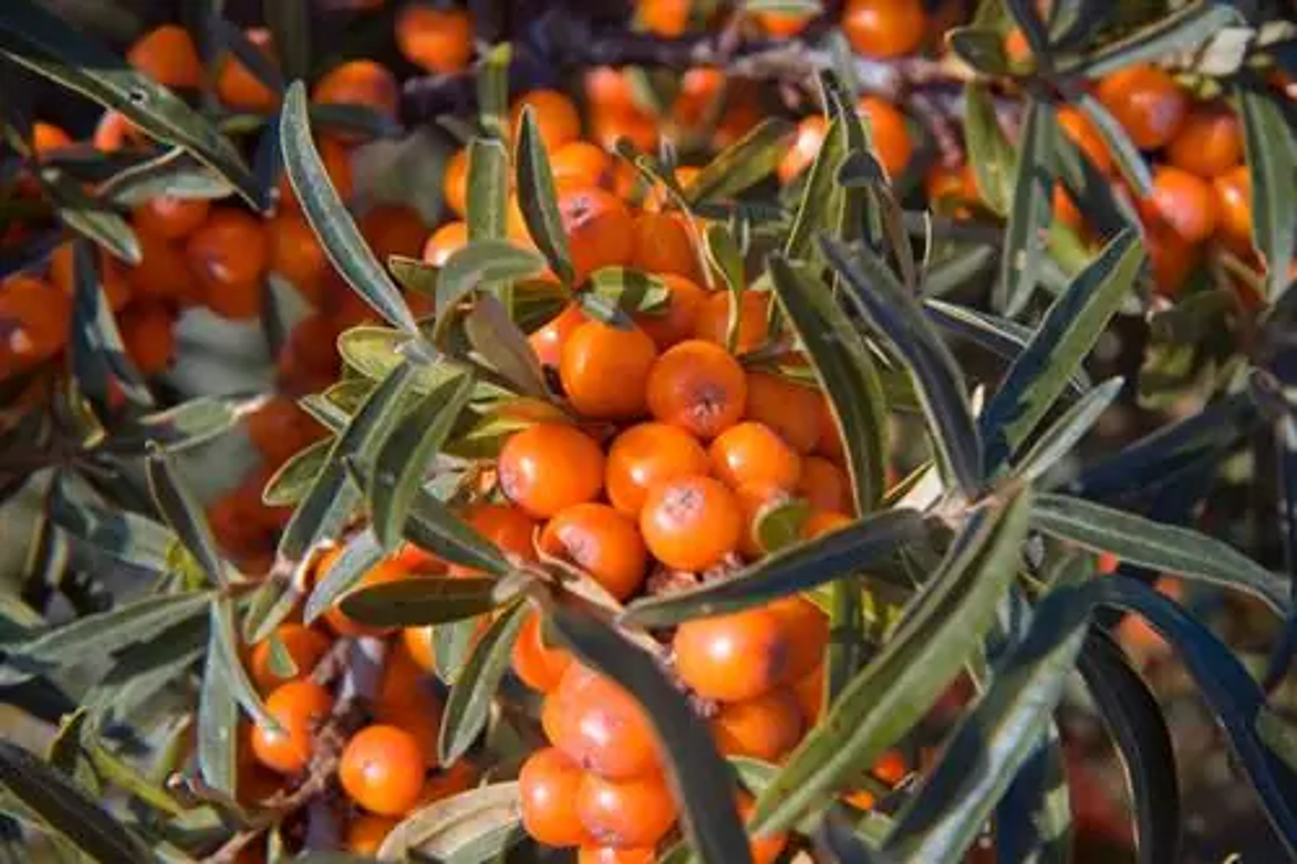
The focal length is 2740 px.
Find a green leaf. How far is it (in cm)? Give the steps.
Location: (906, 665)
Endpoints: (769, 831), (1031, 499)
Size in pixels = sqrt((1031 - 769)**2 + (831 - 499)**2) = 423 px
Actual size ~ 3.0 cm
Distance from the camera = focal length * actual size / size in pixels = 2740 * 3.0 / 423 = 19.4 cm
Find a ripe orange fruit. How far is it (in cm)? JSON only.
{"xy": [603, 727], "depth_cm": 20.3}
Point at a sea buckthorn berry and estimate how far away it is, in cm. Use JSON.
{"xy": [732, 655], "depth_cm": 20.1}
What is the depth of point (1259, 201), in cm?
26.9
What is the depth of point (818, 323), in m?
0.205
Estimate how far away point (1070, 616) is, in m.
0.198
